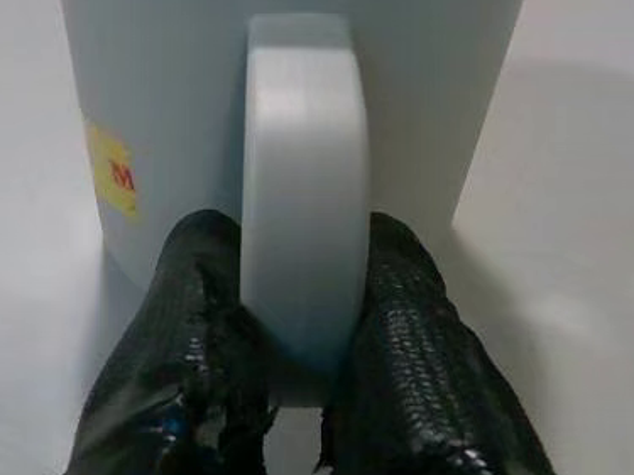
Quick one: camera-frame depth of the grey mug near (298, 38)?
around 0.075 m

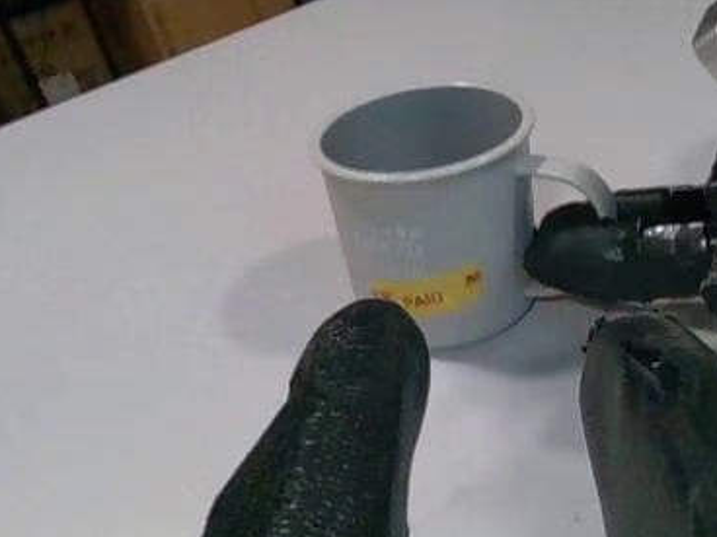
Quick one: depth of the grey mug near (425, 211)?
around 0.280 m

